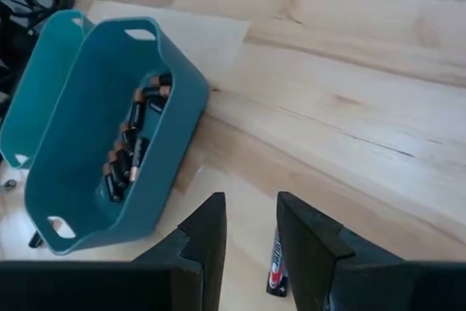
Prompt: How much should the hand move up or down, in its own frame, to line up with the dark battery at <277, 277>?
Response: Down 7.6 centimetres.

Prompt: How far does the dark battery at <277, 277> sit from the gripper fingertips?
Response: 9.0 centimetres.

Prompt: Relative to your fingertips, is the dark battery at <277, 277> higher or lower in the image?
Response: Lower.

